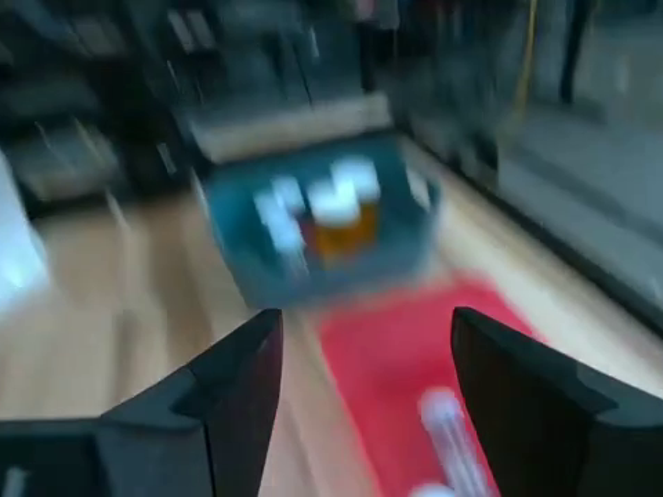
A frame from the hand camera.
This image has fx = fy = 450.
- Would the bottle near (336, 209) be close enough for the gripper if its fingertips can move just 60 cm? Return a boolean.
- True
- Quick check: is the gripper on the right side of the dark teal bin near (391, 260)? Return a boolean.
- False
